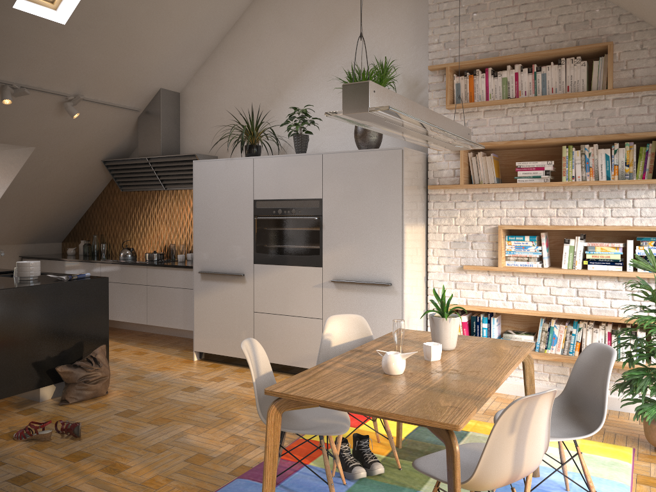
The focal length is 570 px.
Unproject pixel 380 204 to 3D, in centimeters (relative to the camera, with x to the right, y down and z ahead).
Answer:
(43, -14, 465)

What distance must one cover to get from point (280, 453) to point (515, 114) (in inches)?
125

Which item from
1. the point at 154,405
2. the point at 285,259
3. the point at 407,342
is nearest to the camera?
the point at 407,342

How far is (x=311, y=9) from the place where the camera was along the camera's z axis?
587 cm

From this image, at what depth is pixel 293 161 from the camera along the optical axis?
16.6 feet

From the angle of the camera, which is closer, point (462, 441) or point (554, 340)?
point (462, 441)

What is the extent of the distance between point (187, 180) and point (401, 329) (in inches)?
175

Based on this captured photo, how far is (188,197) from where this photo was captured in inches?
265

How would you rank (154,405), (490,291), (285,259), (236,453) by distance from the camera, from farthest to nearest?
(285,259), (490,291), (154,405), (236,453)

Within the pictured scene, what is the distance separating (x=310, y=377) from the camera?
2.44m

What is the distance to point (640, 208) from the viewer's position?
13.7 ft

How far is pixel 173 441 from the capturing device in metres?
3.64

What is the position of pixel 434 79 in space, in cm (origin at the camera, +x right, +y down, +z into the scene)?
(92, -124, 493)

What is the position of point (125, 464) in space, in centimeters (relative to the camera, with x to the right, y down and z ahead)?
(-118, 141, 331)

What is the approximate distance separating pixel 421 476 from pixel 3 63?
190 inches

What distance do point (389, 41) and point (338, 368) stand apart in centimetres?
378

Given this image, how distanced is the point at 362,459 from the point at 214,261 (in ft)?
9.26

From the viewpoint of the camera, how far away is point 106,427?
12.7 ft

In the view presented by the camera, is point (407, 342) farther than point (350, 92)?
Yes

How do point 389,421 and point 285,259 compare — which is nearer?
point 389,421

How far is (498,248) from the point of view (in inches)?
181

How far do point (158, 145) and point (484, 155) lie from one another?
146 inches

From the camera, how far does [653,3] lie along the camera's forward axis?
12.0ft
